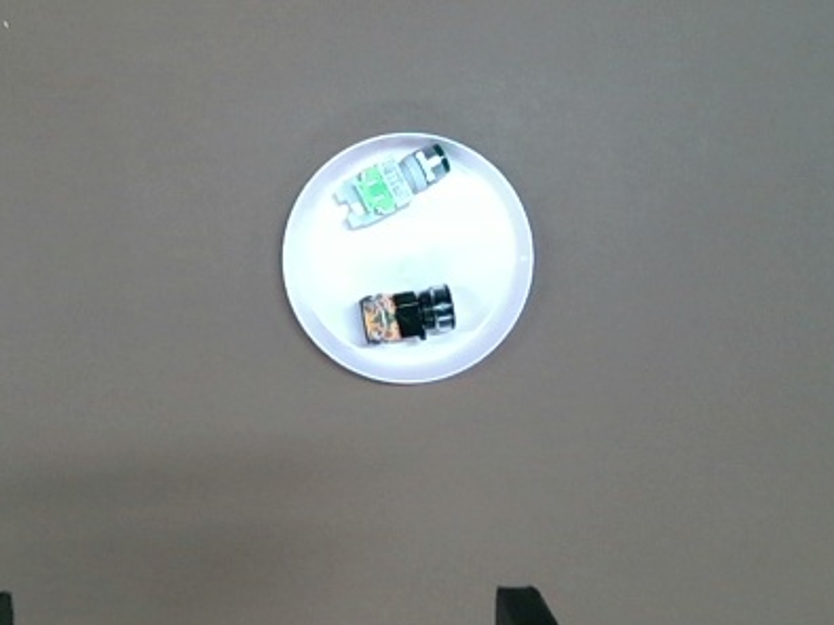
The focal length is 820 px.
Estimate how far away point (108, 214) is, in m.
0.623
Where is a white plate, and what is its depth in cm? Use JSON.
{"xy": [461, 235], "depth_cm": 61.3}
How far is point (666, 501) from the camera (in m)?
0.620
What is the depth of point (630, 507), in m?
0.621
